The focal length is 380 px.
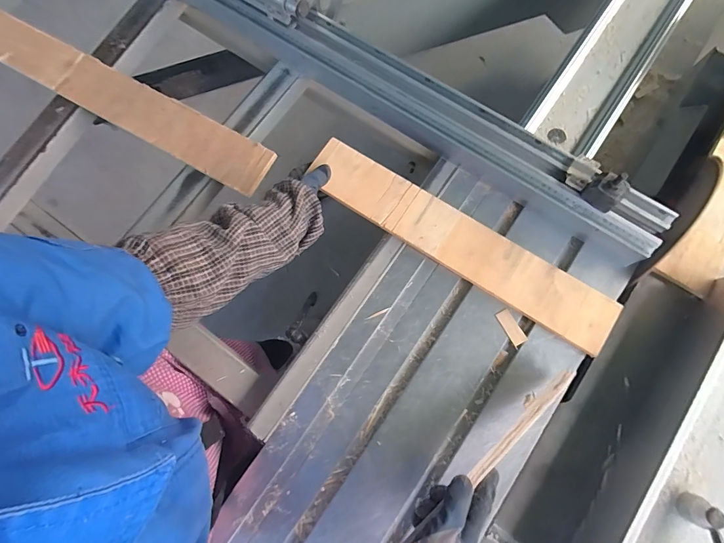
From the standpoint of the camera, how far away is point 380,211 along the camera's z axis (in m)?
0.601

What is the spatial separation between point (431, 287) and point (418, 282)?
2.2 cm

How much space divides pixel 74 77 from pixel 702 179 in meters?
1.097

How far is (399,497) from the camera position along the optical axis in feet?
1.710

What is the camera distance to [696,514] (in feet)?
1.446

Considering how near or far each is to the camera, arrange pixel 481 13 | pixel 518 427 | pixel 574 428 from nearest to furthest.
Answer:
pixel 518 427
pixel 574 428
pixel 481 13

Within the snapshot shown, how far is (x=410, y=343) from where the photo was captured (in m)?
0.568

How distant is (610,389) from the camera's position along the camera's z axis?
0.546 metres

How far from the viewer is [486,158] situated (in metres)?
0.586

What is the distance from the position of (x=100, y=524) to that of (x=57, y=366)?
0.143 m

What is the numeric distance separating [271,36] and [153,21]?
0.876 feet

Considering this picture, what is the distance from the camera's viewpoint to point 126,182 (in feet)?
4.724

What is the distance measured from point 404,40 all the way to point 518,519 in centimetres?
130.4

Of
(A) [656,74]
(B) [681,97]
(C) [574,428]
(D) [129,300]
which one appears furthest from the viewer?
(A) [656,74]

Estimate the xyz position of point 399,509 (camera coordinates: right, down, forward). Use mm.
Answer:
(51, 327, 518)

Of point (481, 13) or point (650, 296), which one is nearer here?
point (650, 296)

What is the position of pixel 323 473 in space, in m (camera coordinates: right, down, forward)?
(-0.055, 0.290, 0.540)

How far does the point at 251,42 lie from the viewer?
69.1cm

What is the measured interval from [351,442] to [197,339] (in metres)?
0.290

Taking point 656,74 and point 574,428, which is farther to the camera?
point 656,74

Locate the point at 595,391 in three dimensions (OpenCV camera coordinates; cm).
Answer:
(33.8, 17.4, 54.6)

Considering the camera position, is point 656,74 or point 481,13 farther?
point 481,13

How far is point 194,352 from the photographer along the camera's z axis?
0.597 meters
